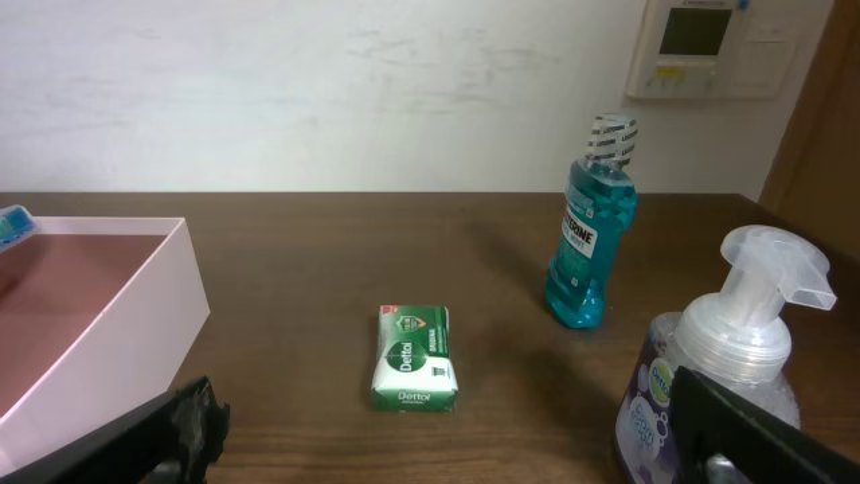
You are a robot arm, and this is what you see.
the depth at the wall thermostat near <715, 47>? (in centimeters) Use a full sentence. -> The wall thermostat near <715, 47> has a depth from the camera of 56.2 centimeters.
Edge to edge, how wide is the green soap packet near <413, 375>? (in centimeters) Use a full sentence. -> The width across the green soap packet near <413, 375> works out to 5.0 centimeters.
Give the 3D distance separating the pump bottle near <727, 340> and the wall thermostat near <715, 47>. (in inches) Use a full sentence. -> In the real scene, the pump bottle near <727, 340> and the wall thermostat near <715, 47> are separated by 21.0 inches, point to point.
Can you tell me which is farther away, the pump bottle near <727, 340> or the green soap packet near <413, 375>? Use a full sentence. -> Between the pump bottle near <727, 340> and the green soap packet near <413, 375>, the more distant from the lens is the green soap packet.
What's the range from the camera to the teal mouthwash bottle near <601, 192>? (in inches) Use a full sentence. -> From the viewpoint of this photo, the teal mouthwash bottle near <601, 192> is 12.9 inches away.
